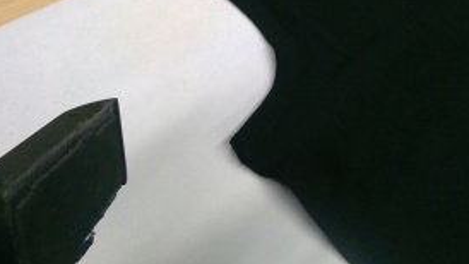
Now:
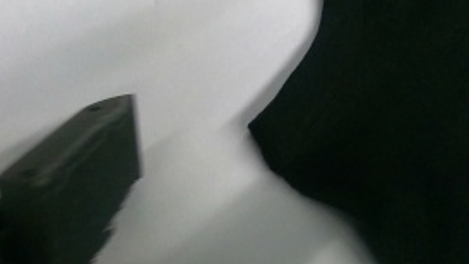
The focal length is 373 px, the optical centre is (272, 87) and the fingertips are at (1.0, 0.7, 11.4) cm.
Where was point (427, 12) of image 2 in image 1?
[343, 69]
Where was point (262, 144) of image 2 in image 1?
[237, 150]
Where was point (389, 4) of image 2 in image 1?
[317, 67]
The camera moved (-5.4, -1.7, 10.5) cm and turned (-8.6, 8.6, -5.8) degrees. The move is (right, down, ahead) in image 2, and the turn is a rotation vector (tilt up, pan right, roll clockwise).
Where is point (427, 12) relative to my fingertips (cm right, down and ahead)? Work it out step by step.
Match in image 1: (343, 69)
Lens distortion: small
Corrected for the turn = (343, 69) rotated by (8.6, -8.6, 5.8) degrees = (291, 17)
Parallax in x = 291 - 427 = -136 px
Pixels from centre = 291 - 272 = 19 px
Depth = (focal length * move right - pixels from centre * move ahead) / parallax = (373 * (-5.4) - 19 * 10.5) / (-136) = (-2014.2 - 199.5) / (-136) = -2213.7 / (-136) = 16.3 cm
Right of the camera = (x - centre x) * depth / focal length = (427 - 272) * 16.3 / 373 = 6.8 cm
Down from the camera = (y - centre y) * depth / focal length = (12 - 87) * 16.3 / 373 = -3.3 cm
Offset = (right, down, depth) - fingertips = (6.8, -3.3, 16.3) - (1.0, 0.7, 11.4) = (5.8, -4.0, 4.9) cm
Between the fingers? no
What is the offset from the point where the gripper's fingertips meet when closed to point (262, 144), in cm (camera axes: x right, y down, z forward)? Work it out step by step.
Match in image 1: (237, 150)
Lens distortion: small
Corrected for the turn = (237, 150) rotated by (8.6, -8.6, 5.8) degrees = (177, 88)
Parallax in x = 177 - 262 = -85 px
Pixels from centre = 177 - 272 = -95 px
Depth = (focal length * move right - pixels from centre * move ahead) / parallax = (373 * (-5.4) - (-95) * 10.5) / (-85) = (-2014.2 - (-997.5)) / (-85) = -1016.7 / (-85) = 12.0 cm
Right of the camera = (x - centre x) * depth / focal length = (262 - 272) * 12.0 / 373 = -0.3 cm
Down from the camera = (y - centre y) * depth / focal length = (144 - 87) * 12.0 / 373 = 1.8 cm
Offset = (right, down, depth) - fingertips = (-0.3, 1.8, 12.0) - (1.0, 0.7, 11.4) = (-1.3, 1.1, 0.6) cm
Between the fingers? maybe
